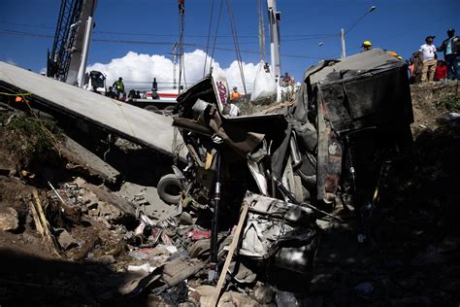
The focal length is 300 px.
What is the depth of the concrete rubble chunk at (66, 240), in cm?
406.6
